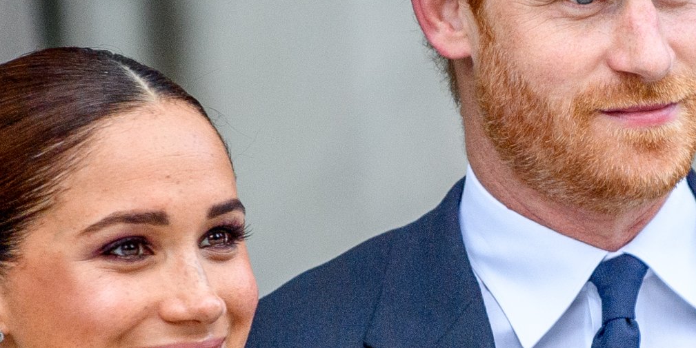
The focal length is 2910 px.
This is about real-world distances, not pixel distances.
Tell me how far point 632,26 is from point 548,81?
8.5 inches

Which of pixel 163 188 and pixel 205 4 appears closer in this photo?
pixel 163 188

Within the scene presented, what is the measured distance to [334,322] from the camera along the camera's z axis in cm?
541

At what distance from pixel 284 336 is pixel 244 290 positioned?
78 centimetres

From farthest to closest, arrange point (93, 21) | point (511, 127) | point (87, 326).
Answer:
point (93, 21) → point (511, 127) → point (87, 326)

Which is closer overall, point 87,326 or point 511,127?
point 87,326

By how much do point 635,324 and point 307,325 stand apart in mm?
701

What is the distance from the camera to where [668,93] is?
198 inches

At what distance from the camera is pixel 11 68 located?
4646mm

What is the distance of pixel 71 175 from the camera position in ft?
14.3

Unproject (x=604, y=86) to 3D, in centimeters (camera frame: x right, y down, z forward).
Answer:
(44, -15, 504)

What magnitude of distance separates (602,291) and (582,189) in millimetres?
187

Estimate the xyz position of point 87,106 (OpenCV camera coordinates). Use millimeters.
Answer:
(-402, -104, 4486)

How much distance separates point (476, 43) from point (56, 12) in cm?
203

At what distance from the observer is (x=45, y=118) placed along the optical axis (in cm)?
445

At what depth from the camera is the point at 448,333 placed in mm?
5192

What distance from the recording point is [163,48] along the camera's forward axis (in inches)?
293

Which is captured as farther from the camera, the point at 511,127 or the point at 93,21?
the point at 93,21

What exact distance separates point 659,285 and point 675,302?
4 centimetres

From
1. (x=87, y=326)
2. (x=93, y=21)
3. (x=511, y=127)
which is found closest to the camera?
(x=87, y=326)

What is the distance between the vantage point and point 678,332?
17.0 ft

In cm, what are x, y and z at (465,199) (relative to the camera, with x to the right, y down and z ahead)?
(23, 5, 570)

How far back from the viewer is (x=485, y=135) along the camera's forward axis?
5.60 m
